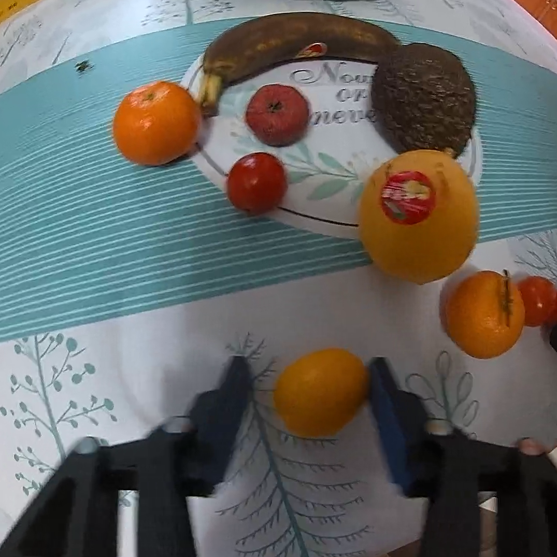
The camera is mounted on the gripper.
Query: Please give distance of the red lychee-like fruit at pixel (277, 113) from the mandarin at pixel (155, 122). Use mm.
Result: 57 millimetres.
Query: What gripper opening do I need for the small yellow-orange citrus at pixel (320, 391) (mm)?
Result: 36 millimetres.
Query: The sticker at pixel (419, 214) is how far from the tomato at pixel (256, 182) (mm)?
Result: 66 millimetres.
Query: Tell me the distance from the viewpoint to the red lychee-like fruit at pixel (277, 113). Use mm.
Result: 135 millimetres.
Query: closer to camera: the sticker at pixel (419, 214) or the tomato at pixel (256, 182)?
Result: The sticker.
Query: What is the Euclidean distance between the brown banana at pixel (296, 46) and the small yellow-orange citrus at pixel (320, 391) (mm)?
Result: 194 millimetres.
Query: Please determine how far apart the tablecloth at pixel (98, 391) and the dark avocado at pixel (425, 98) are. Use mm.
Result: 202 millimetres.
